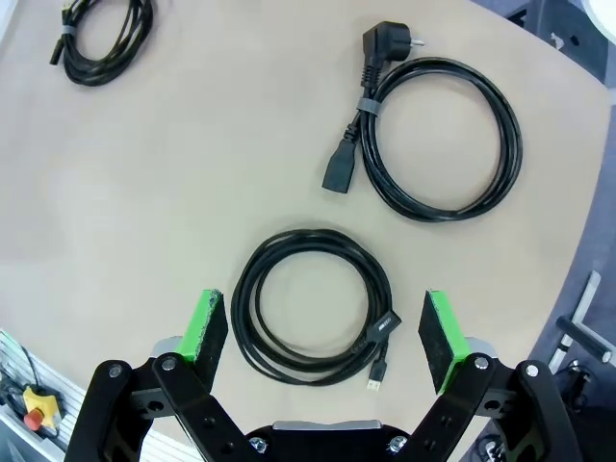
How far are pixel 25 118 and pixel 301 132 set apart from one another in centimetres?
37.2

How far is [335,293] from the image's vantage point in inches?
12.85

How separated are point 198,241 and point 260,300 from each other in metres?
0.084

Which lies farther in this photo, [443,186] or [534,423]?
[443,186]

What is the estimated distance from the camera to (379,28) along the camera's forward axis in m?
0.259

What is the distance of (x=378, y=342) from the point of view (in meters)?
0.304

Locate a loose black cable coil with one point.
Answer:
(245,319)

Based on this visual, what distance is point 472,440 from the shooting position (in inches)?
13.53

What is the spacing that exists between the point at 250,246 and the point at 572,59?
0.958 meters

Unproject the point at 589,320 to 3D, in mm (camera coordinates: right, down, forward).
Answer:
(1253, 374, 1167)

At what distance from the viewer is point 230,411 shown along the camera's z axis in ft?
1.179

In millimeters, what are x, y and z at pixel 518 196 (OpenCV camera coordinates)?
(204, -40, 298)

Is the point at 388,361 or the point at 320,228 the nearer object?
the point at 320,228

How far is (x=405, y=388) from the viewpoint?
33.7 cm

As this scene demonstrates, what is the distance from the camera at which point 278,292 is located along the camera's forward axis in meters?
0.331

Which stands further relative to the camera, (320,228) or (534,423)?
(320,228)

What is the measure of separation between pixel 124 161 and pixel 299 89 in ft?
0.640

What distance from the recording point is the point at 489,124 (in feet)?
0.950
